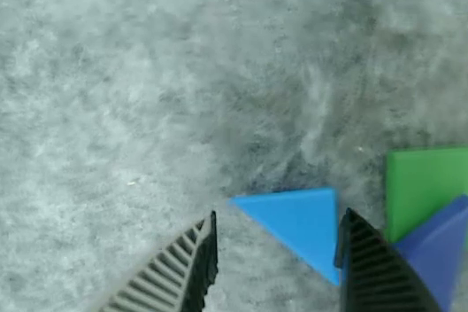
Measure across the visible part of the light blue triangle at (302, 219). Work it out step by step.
Actual size ≈ 2.3 cm
Opposite edges: (283, 243), (329, 188)
Apparent size = sqrt((329 - 283)^2 + (243 - 188)^2) = 72 px
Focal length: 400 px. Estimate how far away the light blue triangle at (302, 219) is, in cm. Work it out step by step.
Distance from the camera = focal length * actual size / apparent size = 400 * 2.3 / 72 = 12.8 cm
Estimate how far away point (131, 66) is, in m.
0.13
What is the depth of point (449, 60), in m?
0.13
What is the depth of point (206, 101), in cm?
12.9
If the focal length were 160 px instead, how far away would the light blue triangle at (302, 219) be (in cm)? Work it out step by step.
Distance from the camera = focal length * actual size / apparent size = 160 * 2.3 / 72 = 5.1 cm
